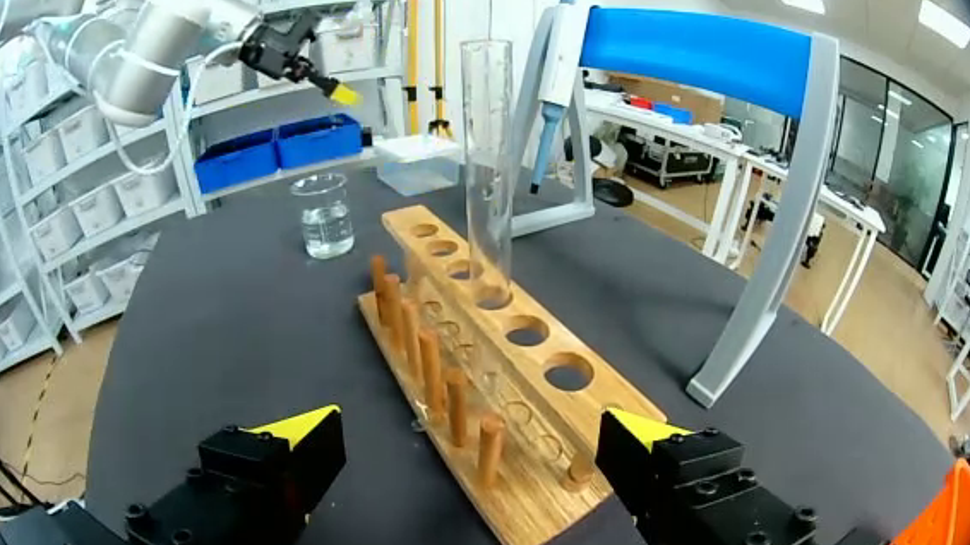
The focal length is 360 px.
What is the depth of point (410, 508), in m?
0.170
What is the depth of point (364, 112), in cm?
204.0
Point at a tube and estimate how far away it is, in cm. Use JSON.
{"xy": [487, 57], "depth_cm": 11.4}
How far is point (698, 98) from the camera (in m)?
2.402
